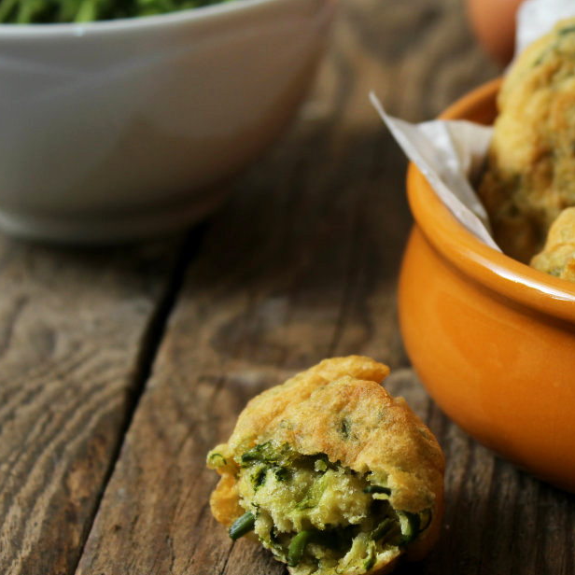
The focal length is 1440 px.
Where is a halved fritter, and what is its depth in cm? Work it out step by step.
Position in the image: (332, 477)
Endpoints: (239, 421), (435, 539)
Apparent span = sqrt((435 - 239)^2 + (539 - 421)^2) = 229 px
Real span ≈ 4.5 cm
Distance = focal length * real span / apparent span = 1440 * 4.5 / 229 = 28.3 cm
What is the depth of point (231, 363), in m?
0.37
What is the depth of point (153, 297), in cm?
40.0
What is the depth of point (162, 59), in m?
0.38
